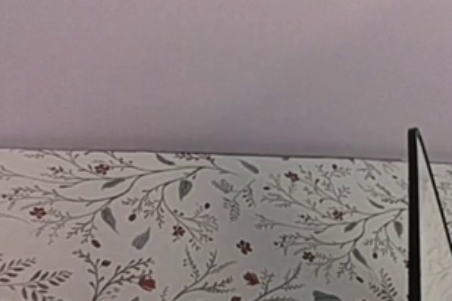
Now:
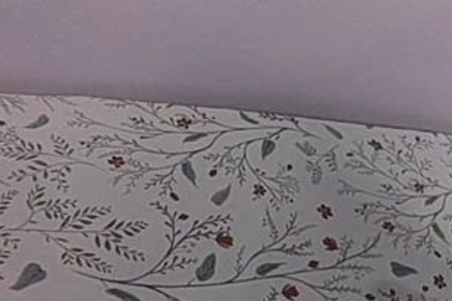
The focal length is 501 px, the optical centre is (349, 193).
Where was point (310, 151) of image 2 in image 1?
[227, 188]
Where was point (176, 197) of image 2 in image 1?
[98, 244]
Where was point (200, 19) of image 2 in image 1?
[110, 66]
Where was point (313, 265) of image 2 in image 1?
[235, 300]
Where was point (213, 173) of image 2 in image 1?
[132, 218]
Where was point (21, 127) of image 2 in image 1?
out of view
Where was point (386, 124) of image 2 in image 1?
[302, 154]
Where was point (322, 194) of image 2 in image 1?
[240, 230]
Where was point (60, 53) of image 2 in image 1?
out of view
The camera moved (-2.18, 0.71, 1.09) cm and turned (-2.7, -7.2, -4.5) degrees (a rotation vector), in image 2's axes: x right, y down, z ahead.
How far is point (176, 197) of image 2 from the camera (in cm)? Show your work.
Match in image 1: (98, 244)
Lens distortion: too large to triangulate
Depth by eye ~ 43.8 cm
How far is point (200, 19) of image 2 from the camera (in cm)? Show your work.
Match in image 1: (110, 66)
Lens distortion: too large to triangulate
Depth by eye ~ 45.4 cm
